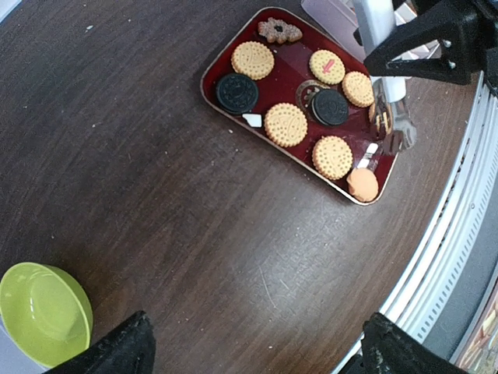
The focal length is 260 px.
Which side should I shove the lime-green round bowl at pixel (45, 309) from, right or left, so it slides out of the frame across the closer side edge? right
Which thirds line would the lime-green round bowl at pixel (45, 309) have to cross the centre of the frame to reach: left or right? right
